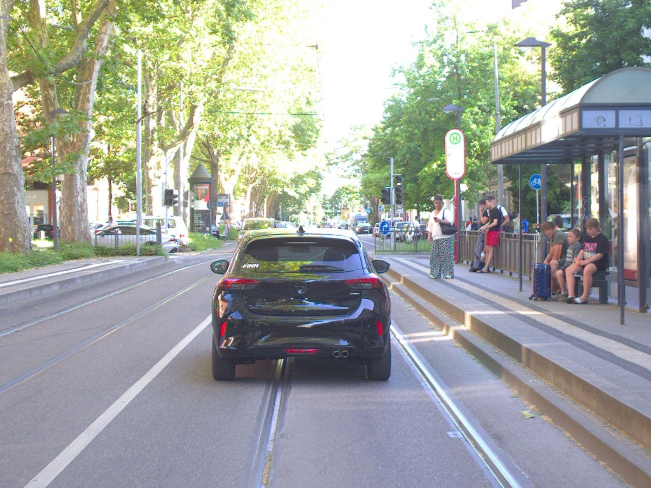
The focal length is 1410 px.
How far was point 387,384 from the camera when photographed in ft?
42.8

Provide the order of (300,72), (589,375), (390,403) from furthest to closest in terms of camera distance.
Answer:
(300,72), (390,403), (589,375)

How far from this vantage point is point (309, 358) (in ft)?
41.1

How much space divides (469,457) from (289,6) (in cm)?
6679

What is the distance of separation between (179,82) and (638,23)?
3798 centimetres

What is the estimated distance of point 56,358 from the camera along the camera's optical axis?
51.9 feet

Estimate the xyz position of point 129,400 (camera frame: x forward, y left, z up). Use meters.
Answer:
(11.85, 1.64, -1.30)

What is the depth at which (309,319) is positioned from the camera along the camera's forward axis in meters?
12.5

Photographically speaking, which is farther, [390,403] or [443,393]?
[443,393]

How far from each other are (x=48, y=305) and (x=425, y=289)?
7.15m

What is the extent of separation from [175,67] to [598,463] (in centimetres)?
6832

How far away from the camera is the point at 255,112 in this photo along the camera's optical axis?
71000mm

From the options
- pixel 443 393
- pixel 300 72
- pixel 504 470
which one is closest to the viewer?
pixel 504 470

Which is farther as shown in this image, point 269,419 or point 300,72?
point 300,72

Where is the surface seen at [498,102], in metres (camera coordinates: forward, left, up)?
(75.69, -9.26, 7.54)

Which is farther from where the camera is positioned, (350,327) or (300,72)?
(300,72)

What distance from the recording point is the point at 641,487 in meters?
7.87

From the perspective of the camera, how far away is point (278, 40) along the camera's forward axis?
7352 cm

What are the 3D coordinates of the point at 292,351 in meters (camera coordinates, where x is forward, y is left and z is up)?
(12.37, 0.28, -0.93)

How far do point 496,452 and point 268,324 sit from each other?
3585 millimetres

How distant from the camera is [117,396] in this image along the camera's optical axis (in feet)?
39.9

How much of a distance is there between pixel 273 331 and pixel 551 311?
6.88 meters

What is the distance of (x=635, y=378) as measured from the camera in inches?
417
